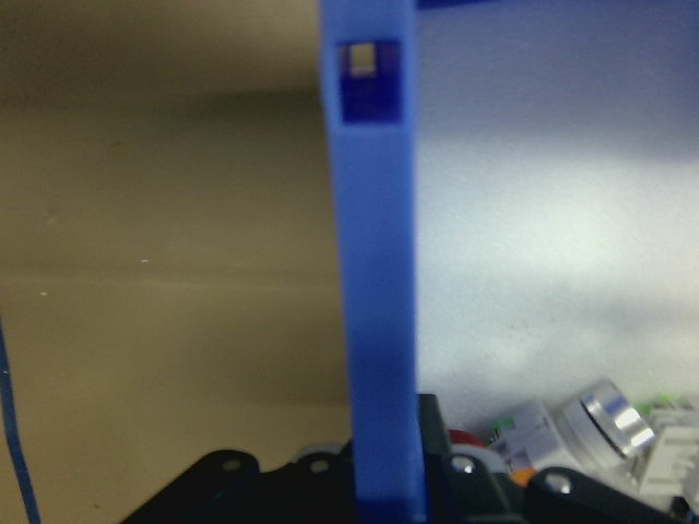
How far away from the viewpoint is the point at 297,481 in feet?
0.355

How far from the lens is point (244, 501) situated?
0.103 metres

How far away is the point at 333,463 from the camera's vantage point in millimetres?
117

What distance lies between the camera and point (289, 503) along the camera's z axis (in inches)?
3.94

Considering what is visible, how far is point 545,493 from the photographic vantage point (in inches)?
3.94

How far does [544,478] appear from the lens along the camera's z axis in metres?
0.104
